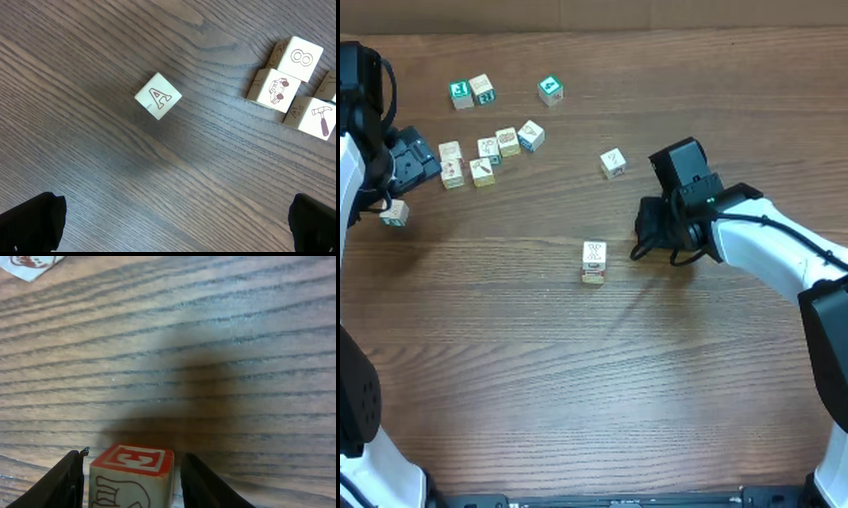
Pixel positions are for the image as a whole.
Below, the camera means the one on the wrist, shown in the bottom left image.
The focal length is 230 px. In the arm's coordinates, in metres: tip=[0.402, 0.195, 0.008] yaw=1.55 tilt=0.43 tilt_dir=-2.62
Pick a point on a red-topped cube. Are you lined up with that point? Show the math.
Red-topped cube: at (129, 462)
Where the gripper would land: (137, 464)
Gap right in the picture ≈ -0.001 m
Gap up in the picture ≈ 0.004 m
Picture right, in the arm's axes = (cos(yaw), sin(yaw)) = (cos(1.55), sin(1.55)) = (0.021, 1.000)
Picture up, in the arm's axes = (-sin(yaw), cos(yaw)) = (-1.000, 0.021)
Move = gap right × picture right + gap up × picture up = -0.001 × (0.021, 1.000) + 0.004 × (-1.000, 0.021) = (-0.004, -0.001) m
Goal = tip + move = (0.402, 0.195) + (-0.004, -0.001) = (0.398, 0.194) m
Length of the move = √((-0.004)² + (-0.001)²) = 0.004 m
Lined up (within 0.02 m)? 0.004 < 0.02, so yes
